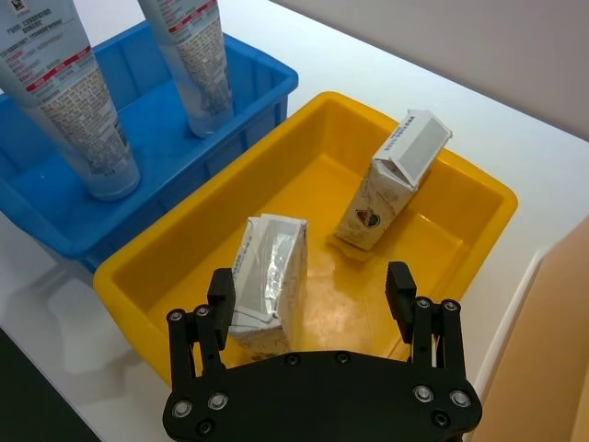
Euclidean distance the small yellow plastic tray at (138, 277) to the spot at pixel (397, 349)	19 cm
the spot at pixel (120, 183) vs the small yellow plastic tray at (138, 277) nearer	the small yellow plastic tray at (138, 277)
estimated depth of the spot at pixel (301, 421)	10 cm
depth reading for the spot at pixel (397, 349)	26 cm
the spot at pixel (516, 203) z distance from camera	26 cm
